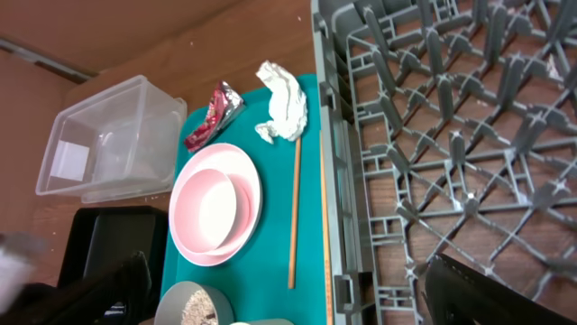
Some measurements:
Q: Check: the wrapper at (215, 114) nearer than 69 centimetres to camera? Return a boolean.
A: true
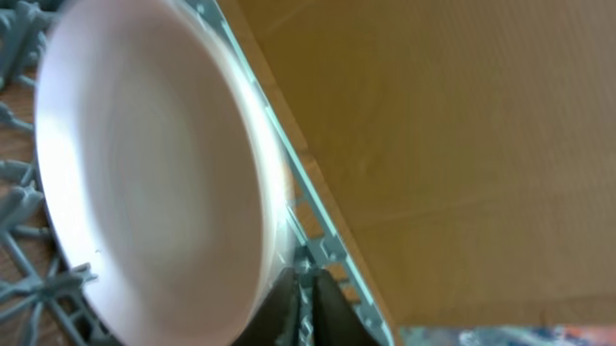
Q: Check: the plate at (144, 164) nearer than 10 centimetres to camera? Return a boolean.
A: false
